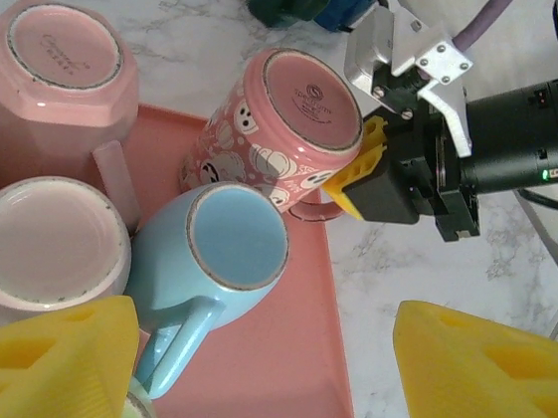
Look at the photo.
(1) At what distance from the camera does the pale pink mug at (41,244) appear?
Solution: 14.4 centimetres
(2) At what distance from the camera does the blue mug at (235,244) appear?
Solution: 19.0 centimetres
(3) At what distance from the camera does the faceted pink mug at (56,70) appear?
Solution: 16.3 centimetres
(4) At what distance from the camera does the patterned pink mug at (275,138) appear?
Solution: 20.6 centimetres
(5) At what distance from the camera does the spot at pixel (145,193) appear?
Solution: 28.1 centimetres
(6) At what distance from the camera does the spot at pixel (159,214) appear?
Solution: 20.6 centimetres
